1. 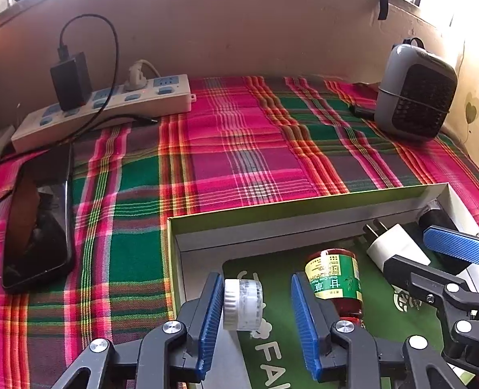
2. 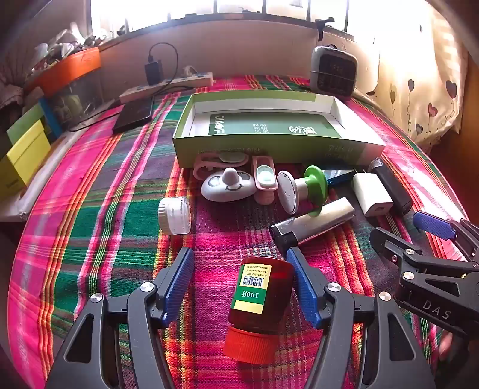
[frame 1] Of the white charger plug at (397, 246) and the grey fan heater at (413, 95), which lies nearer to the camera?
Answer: the white charger plug
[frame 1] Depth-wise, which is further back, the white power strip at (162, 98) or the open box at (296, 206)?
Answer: the white power strip
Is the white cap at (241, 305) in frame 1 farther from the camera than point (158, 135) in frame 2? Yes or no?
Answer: no
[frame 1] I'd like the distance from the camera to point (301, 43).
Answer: 35.4 cm
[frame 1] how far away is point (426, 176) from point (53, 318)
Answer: 38.3 cm
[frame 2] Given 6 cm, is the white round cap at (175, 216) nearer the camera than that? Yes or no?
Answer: no
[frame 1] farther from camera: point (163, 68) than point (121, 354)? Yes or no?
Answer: yes
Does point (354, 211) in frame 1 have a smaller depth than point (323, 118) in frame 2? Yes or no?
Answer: yes
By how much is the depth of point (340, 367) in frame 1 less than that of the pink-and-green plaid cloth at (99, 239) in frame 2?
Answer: 7.1 cm
